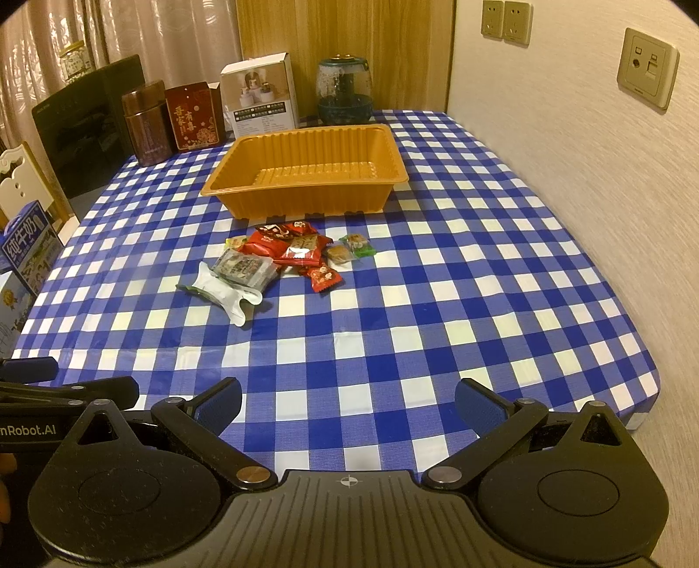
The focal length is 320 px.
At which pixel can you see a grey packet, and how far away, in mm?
[245,269], 346 mm

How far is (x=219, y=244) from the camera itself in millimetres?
414

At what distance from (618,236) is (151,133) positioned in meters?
0.878

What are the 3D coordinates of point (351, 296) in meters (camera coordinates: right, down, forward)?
(0.004, -0.007, 0.341)

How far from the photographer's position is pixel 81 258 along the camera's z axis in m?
0.409

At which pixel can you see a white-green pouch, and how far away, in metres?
(219,293), 0.328 metres

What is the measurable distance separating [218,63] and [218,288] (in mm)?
1467

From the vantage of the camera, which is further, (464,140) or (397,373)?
(464,140)

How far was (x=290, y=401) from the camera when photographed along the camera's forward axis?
0.876 feet

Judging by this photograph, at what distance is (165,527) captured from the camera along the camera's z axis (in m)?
0.037

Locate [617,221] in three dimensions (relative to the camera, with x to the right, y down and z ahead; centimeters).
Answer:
(34.9, -10.5, 30.6)

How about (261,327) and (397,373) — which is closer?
(397,373)

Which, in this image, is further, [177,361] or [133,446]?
[177,361]

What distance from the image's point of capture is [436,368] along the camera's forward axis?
11.09 inches

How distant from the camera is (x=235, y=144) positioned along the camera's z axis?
491mm

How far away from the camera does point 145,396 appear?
0.269m

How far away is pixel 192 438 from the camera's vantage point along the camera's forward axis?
66 mm

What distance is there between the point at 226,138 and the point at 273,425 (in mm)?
676

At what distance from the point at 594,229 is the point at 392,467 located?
1.338 ft
